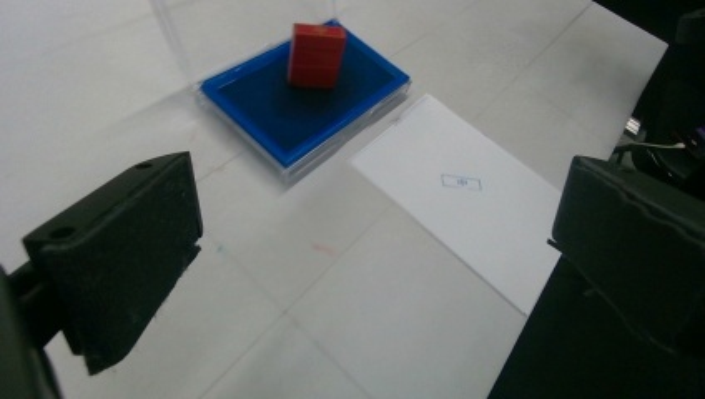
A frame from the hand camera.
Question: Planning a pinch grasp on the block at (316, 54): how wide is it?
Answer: around 3.4 cm

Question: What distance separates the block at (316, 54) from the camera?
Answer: around 23.0 cm

